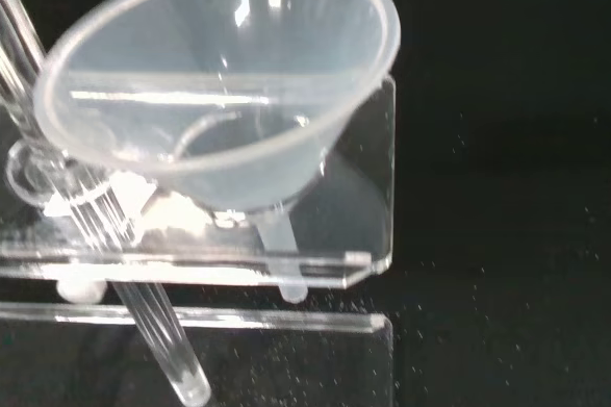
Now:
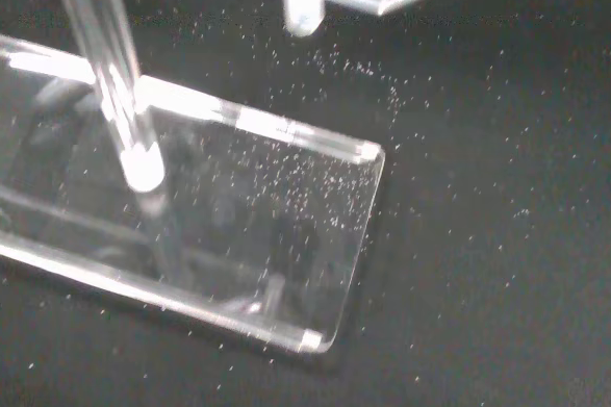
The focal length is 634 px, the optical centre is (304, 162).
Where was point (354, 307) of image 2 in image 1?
out of view
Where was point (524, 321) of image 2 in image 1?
out of view
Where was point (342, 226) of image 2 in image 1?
out of view
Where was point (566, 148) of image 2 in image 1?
[565, 367]
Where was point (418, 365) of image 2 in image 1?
out of view
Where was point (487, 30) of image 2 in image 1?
[471, 253]
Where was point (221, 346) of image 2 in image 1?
out of view
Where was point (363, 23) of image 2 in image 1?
hidden
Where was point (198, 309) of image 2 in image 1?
out of view
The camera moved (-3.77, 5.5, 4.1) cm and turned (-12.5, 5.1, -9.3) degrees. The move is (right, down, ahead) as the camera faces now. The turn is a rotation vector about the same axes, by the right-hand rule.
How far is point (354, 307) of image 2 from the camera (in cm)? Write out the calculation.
Match in image 1: out of view, so can't triangulate
Depth by eye ≈ 26.4 cm
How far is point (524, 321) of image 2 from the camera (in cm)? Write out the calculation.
Match in image 1: out of view, so can't triangulate
Depth by eye ≈ 26.6 cm
